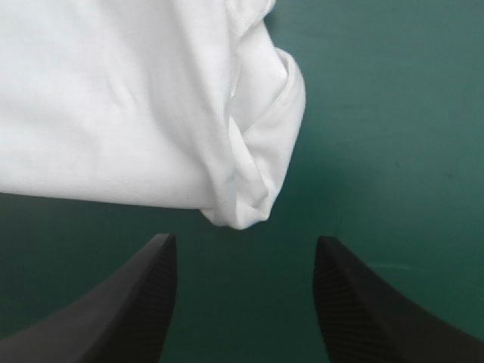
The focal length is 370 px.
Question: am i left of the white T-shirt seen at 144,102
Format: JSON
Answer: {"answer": false}

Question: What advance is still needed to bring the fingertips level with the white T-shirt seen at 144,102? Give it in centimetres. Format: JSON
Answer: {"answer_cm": 7.8}

